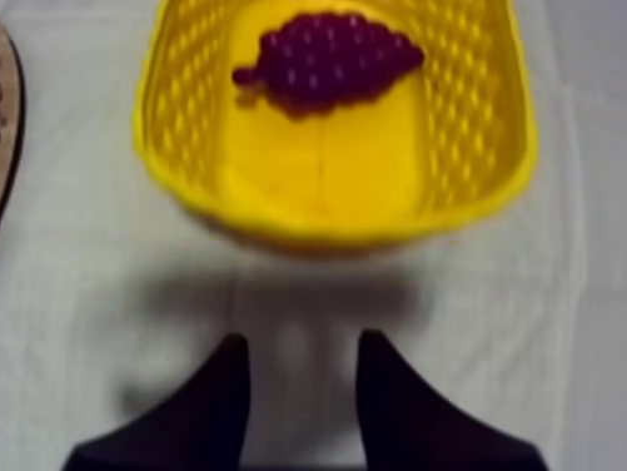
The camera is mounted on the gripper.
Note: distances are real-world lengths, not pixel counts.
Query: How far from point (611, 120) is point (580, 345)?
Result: 0.190 m
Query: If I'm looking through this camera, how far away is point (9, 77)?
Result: 0.279 m
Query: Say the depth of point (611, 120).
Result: 0.343 m
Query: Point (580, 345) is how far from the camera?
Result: 0.294 m
